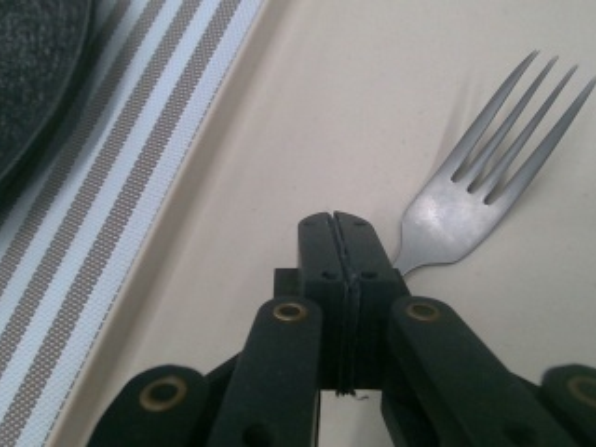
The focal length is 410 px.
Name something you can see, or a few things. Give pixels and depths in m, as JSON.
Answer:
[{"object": "fork", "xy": [490, 168], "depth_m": 0.126}]

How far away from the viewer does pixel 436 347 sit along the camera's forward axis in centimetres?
6.1

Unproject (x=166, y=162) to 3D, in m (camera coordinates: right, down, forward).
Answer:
(-0.054, -0.025, 0.166)

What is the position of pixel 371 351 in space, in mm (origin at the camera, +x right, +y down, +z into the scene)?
(14, 24, 78)

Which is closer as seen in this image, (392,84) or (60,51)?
(392,84)

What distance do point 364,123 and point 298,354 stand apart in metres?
0.10

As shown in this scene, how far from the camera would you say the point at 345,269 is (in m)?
0.08

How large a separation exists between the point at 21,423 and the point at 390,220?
0.499 feet

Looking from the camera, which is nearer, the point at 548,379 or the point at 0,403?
the point at 548,379

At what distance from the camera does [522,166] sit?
122mm

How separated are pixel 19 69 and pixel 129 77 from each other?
0.07 meters

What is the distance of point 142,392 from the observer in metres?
0.05

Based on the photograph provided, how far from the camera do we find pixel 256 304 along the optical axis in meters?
0.13

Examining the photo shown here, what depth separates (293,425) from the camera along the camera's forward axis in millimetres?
47

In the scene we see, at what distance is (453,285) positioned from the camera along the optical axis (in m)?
0.12

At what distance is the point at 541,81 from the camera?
12.9cm

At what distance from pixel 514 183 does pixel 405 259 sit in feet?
0.13

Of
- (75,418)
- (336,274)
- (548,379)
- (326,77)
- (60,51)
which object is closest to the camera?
(548,379)
